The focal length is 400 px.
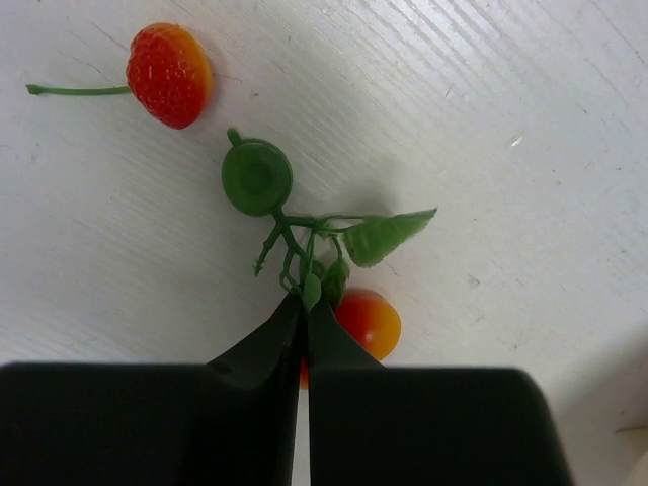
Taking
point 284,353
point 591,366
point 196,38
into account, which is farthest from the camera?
point 591,366

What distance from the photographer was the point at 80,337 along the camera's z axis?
153 mm

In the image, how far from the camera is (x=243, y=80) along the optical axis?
11.2 cm

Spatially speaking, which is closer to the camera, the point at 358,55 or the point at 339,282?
the point at 358,55

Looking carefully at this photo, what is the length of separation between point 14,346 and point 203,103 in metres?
0.127

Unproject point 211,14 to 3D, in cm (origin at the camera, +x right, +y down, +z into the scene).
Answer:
(-3.0, -6.2, 10.4)

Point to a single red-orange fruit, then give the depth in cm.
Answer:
(169,74), 10.0 cm

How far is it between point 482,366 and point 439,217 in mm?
74

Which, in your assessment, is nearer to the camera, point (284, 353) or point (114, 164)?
point (284, 353)

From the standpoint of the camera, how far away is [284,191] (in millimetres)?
125

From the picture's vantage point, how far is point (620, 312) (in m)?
0.156

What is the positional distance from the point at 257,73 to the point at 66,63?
5.3 centimetres

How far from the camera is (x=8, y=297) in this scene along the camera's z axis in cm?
14.4

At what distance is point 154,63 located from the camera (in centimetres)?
9.8

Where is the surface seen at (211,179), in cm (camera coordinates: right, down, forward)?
(-3.6, -2.2, 12.6)

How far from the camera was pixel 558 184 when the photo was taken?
5.12 inches

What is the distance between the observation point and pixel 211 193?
5.03 inches

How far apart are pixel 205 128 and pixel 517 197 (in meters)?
0.103
